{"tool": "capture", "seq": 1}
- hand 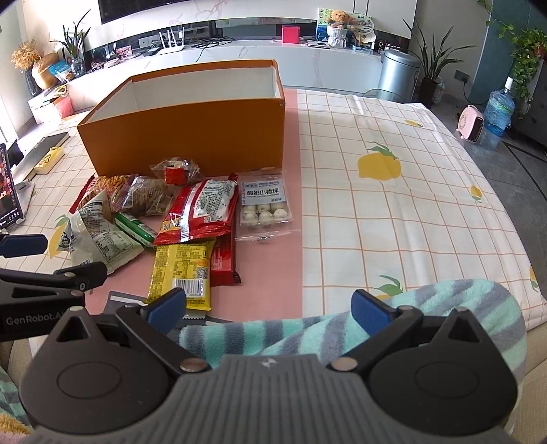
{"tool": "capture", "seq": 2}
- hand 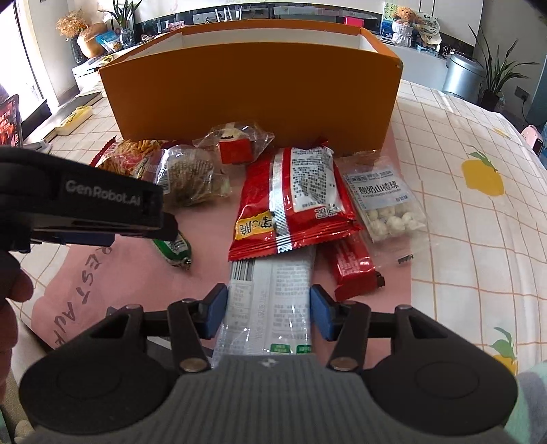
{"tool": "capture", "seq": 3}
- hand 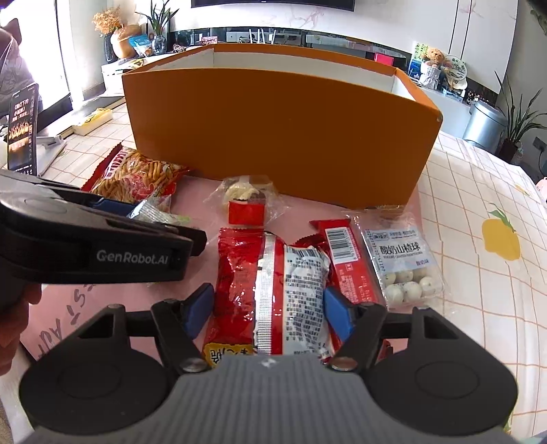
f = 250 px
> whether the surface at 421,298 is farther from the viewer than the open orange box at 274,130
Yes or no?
No
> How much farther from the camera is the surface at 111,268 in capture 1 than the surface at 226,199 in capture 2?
3.9 centimetres
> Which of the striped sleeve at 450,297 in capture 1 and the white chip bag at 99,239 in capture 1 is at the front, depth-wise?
The striped sleeve
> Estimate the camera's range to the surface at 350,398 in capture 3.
4.4 centimetres
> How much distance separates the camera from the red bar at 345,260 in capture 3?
17.7 centimetres
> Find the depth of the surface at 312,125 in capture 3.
18.5 centimetres
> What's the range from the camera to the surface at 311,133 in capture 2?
22.5 centimetres
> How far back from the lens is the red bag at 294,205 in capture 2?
16.6 centimetres
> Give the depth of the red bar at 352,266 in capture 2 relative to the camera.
16.0 centimetres
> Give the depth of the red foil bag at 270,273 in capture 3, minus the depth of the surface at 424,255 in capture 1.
-14.6 centimetres
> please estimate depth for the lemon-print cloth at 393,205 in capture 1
33.0 centimetres
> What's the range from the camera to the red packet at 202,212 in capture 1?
26.0 centimetres
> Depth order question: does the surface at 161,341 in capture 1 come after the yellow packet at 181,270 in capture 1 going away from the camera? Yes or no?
No
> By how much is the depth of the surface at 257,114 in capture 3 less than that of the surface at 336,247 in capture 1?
9.9 centimetres
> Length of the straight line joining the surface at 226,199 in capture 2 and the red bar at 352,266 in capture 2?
11.8 centimetres
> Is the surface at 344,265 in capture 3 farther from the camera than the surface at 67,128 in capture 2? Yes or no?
No
